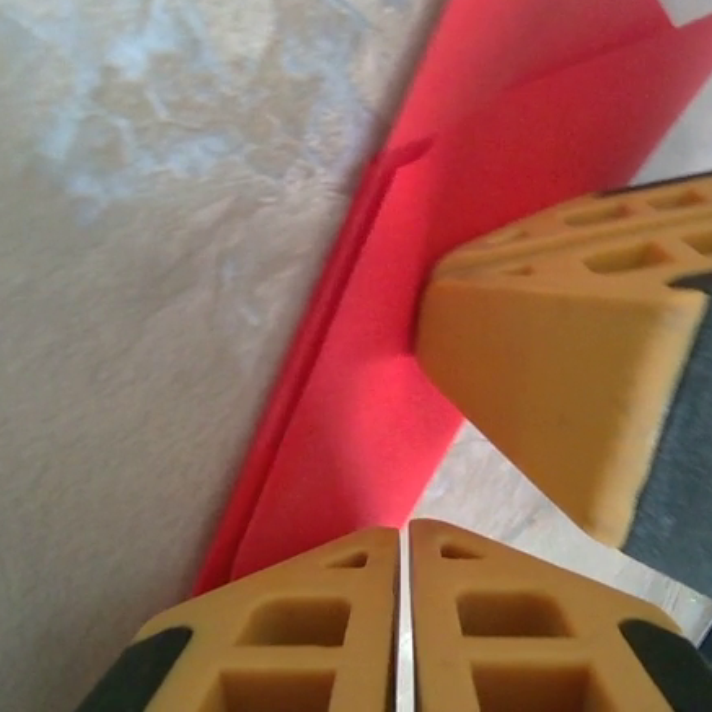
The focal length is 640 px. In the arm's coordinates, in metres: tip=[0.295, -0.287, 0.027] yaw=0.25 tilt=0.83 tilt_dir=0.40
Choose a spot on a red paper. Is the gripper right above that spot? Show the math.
Red paper: pixel (558, 72)
Where the gripper would land: (352, 518)
Error right in the picture ≈ 0.045 m
Error up in the picture ≈ 0.066 m
Picture right, in the arm's axes = (cos(yaw), sin(yaw)) = (cos(0.25), sin(0.25)) = (0.969, 0.247)
Picture up, in the arm's axes = (-sin(yaw), cos(yaw)) = (-0.247, 0.969)
Move = error right × picture right + error up × picture up = 0.045 × (0.969, 0.247) + 0.066 × (-0.247, 0.969) = (0.027, 0.075) m
New position = tip + move = (0.295, -0.287) + (0.027, 0.075) = (0.322, -0.212) m
Length of the move = √(0.027² + 0.075²) = 0.080 m
Lined up (within 0.02 m)? 0.080 ≥ 0.02, so no
